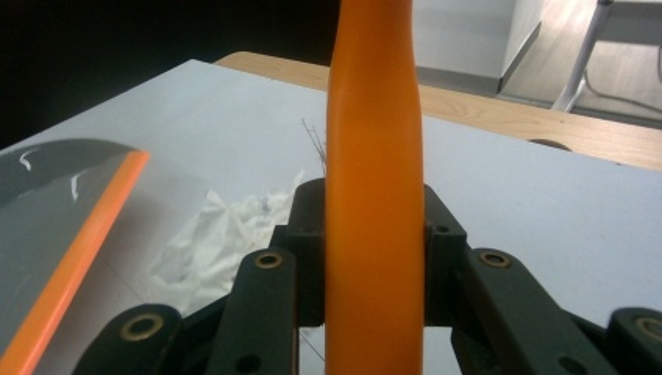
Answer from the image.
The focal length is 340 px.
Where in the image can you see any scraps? x=214, y=235
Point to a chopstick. This photo doesn't show any chopstick.
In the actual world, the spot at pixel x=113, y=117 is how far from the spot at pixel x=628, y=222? 54.7 cm.
